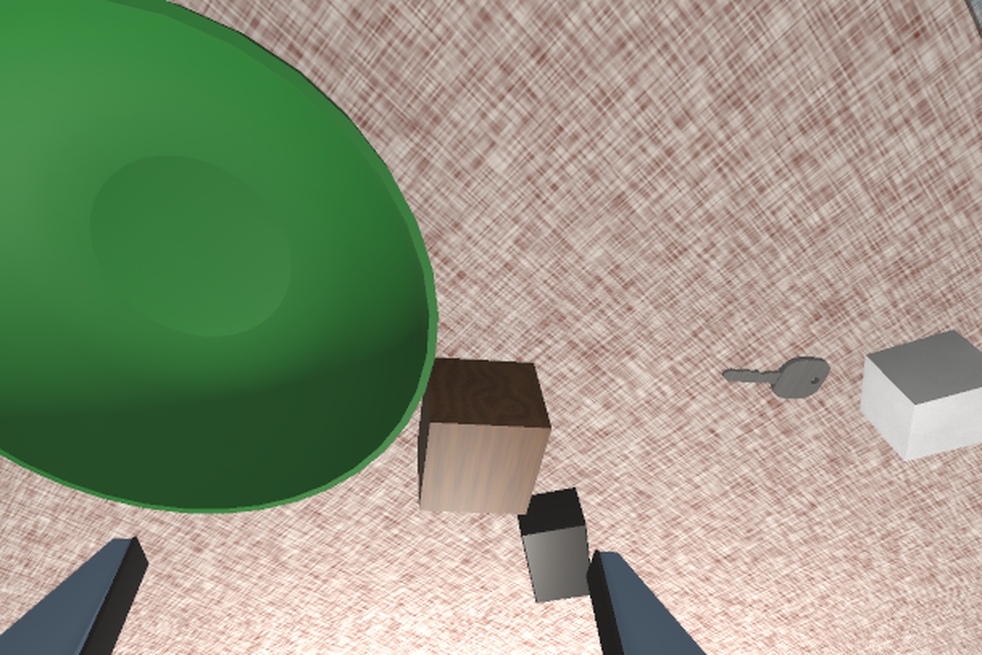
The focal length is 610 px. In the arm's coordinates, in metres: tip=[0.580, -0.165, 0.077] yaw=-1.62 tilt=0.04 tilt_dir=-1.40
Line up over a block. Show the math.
Block: pixel (481, 436)
Where the gripper would land: (382, 260)
Offset right in the image ≈ 0.039 m
Offset up in the image ≈ -0.066 m
Image right, in the arm's axes = (cos(yaw), sin(yaw)) = (cos(-1.62), sin(-1.62)) = (-0.049, -0.999)
Image up, in the arm's axes = (-sin(yaw), cos(yaw)) = (0.999, -0.049)
Move = offset right × image right + offset up × image up = 0.039 × (-0.049, -0.999) + (-0.066) × (0.999, -0.049) = (-0.068, -0.036) m
Goal = tip + move = (0.580, -0.165) + (-0.068, -0.036) = (0.512, -0.201) m
Length of the move = √((-0.068)² + (-0.036)²) = 0.077 m
Lined up already (within 0.02 m)? 0.077 ≥ 0.02, so no
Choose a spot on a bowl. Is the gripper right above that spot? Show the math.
Bowl: pixel (129, 247)
Where the gripper would land: (382, 260)
Offset right in the image ≈ -0.097 m
Offset up in the image ≈ -0.006 m (measured in the arm's xy plane; from this camera angle, the point appears above the landing spot)
Image right, in the arm's axes = (cos(yaw), sin(yaw)) = (cos(-1.62), sin(-1.62)) = (-0.049, -0.999)
Image up, in the arm's axes = (-sin(yaw), cos(yaw)) = (0.999, -0.049)
Move = offset right × image right + offset up × image up = -0.097 × (-0.049, -0.999) + (-0.006) × (0.999, -0.049) = (-0.001, 0.097) m
Goal = tip + move = (0.580, -0.165) + (-0.001, 0.097) = (0.579, -0.068) m
Length of the move = √((-0.001)² + 0.097²) = 0.097 m
Lined up (within 0.02 m)? 0.097 ≥ 0.02, so no
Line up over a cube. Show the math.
Cube: pixel (932, 396)
Where the gripper would land: (382, 260)
Offset right in the image ≈ 0.227 m
Offset up in the image ≈ -0.054 m
Image right, in the arm's axes = (cos(yaw), sin(yaw)) = (cos(-1.62), sin(-1.62)) = (-0.049, -0.999)
Image up, in the arm's axes = (-sin(yaw), cos(yaw)) = (0.999, -0.049)
Move = offset right × image right + offset up × image up = 0.227 × (-0.049, -0.999) + (-0.054) × (0.999, -0.049) = (-0.065, -0.224) m
Goal = tip + move = (0.580, -0.165) + (-0.065, -0.224) = (0.515, -0.389) m
Length of the move = √((-0.065)² + (-0.224)²) = 0.233 m
Lined up already (within 0.02 m)? 0.233 ≥ 0.02, so no
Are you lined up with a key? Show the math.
Key: pixel (787, 376)
Where the gripper would land: (382, 260)
Offset right in the image ≈ 0.187 m
Offset up in the image ≈ -0.067 m
Image right, in the arm's axes = (cos(yaw), sin(yaw)) = (cos(-1.62), sin(-1.62)) = (-0.049, -0.999)
Image up, in the arm's axes = (-sin(yaw), cos(yaw)) = (0.999, -0.049)
Move = offset right × image right + offset up × image up = 0.187 × (-0.049, -0.999) + (-0.067) × (0.999, -0.049) = (-0.076, -0.184) m
Goal = tip + move = (0.580, -0.165) + (-0.076, -0.184) = (0.504, -0.349) m
Length of the move = √((-0.076)² + (-0.184)²) = 0.199 m
Lined up (within 0.02 m)? 0.199 ≥ 0.02, so no
